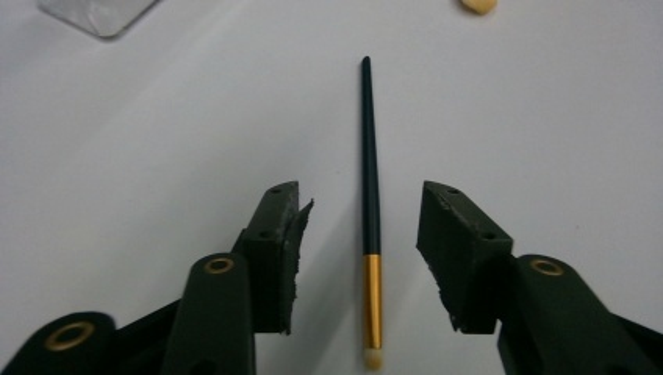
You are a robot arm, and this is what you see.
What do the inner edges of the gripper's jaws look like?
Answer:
The inner edges look rough and ragged, as if the black material is torn.
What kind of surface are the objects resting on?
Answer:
They are resting on a plain, pale white or light grey surface.
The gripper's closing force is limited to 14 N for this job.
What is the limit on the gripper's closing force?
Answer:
14 N
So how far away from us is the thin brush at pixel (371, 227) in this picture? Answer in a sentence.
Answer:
Looking through the camera, the thin brush at pixel (371, 227) is about 14.6 centimetres away.
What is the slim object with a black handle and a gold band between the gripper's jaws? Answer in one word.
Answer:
Brush
